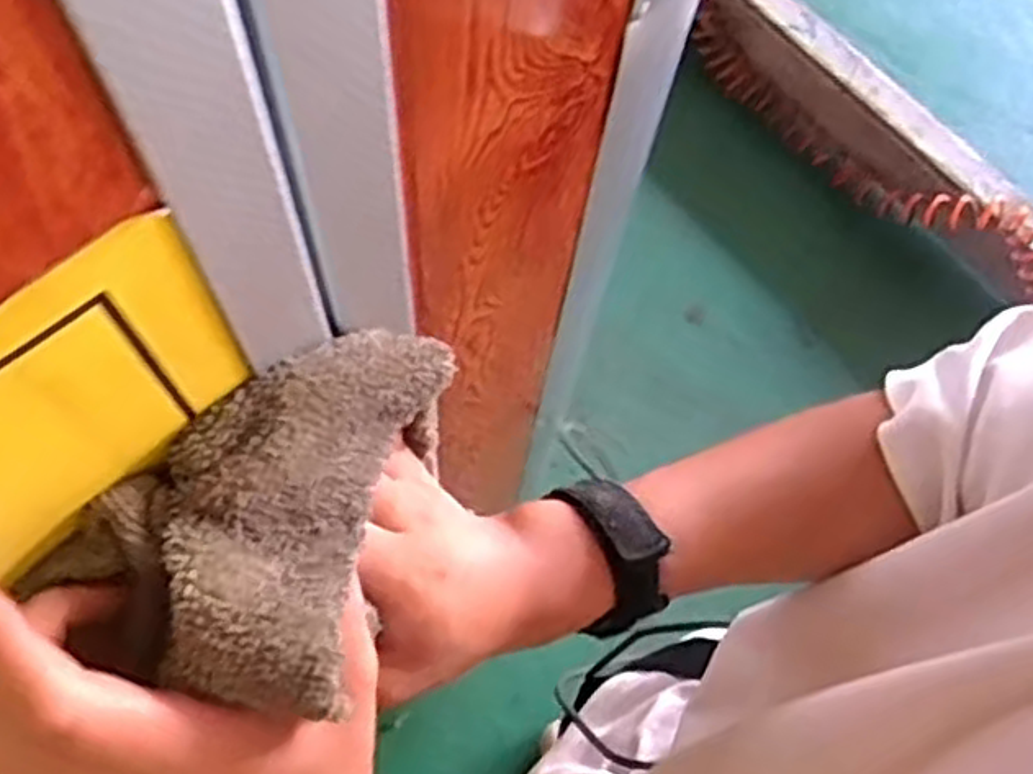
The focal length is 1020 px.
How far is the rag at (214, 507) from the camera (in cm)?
27.7
